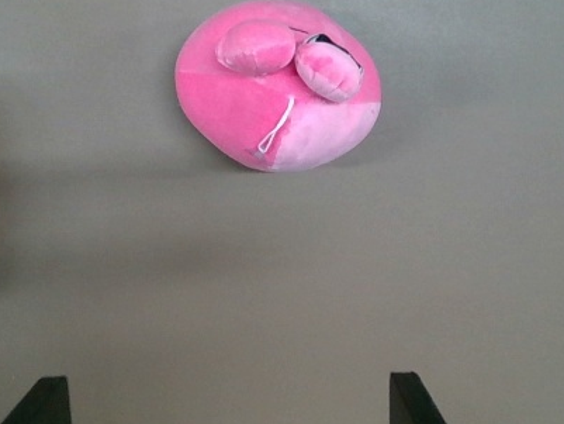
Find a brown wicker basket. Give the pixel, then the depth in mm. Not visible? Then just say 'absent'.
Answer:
absent
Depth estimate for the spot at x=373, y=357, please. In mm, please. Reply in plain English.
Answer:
It's roughly 638 millimetres from the lens.
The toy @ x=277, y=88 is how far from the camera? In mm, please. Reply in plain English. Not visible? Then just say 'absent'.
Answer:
416 millimetres from the camera.
